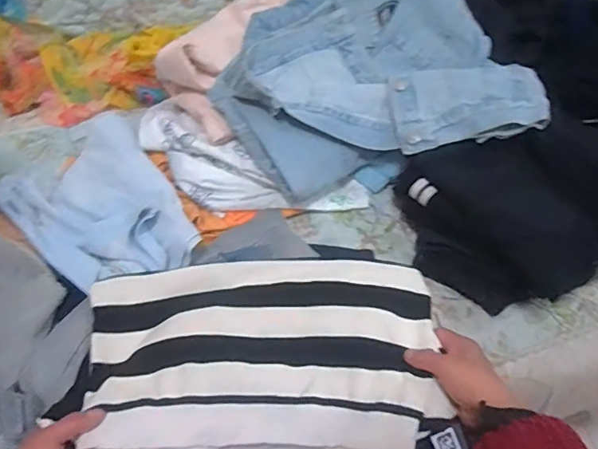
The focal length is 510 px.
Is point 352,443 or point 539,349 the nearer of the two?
point 352,443

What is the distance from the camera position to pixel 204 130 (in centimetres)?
70.2

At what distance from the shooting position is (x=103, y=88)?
84.0 cm

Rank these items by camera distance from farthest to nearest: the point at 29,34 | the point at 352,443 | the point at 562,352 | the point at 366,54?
the point at 29,34
the point at 366,54
the point at 562,352
the point at 352,443

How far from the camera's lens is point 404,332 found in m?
0.534

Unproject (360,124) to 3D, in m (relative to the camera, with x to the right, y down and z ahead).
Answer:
(0.084, -0.135, 0.686)

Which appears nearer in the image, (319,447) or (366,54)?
(319,447)

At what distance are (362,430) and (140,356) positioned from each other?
24.5cm

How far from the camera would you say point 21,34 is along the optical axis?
2.697 feet

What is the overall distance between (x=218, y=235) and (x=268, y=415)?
0.258 meters

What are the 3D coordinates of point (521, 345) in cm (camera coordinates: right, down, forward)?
(26.2, 14.2, 59.2)

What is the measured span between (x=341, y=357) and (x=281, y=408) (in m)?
0.080

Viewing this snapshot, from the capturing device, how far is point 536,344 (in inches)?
23.31

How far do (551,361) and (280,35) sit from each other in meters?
0.554

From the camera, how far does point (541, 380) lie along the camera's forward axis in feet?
1.921

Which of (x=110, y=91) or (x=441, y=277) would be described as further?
(x=110, y=91)

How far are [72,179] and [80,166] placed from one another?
0.022 meters

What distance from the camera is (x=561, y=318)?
609mm

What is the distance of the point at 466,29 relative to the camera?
2.361 ft

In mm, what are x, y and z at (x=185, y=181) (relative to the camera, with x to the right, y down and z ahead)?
(-155, -59, 705)

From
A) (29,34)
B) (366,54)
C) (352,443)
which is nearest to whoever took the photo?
(352,443)

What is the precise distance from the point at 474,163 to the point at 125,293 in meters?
0.438

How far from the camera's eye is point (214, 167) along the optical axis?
2.344 ft
